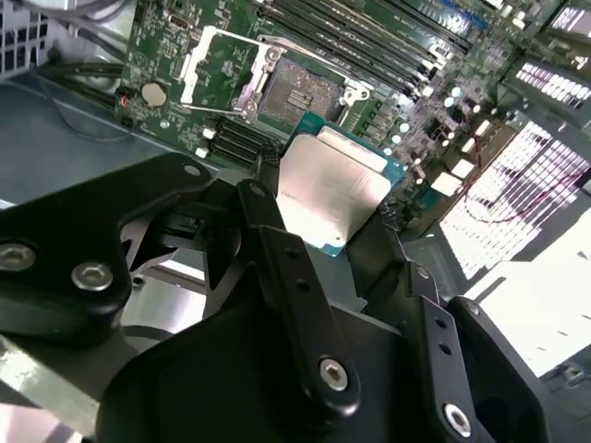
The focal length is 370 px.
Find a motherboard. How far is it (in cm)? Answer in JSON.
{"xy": [224, 76], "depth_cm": 30.4}
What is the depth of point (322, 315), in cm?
7.3
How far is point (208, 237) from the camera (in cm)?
10.6
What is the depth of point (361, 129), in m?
0.328
